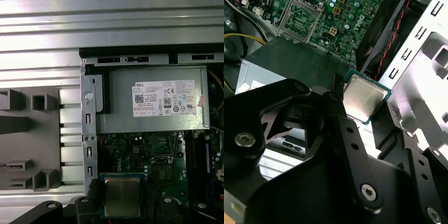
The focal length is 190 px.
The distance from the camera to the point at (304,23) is 31.8cm.
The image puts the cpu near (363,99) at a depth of 15.2cm.
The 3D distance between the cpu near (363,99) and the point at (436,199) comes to 9.1cm.
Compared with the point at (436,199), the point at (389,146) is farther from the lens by 5.0cm.
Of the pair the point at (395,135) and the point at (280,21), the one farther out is the point at (280,21).
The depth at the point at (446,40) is 32.5cm.
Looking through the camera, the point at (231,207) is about 6.3cm away.
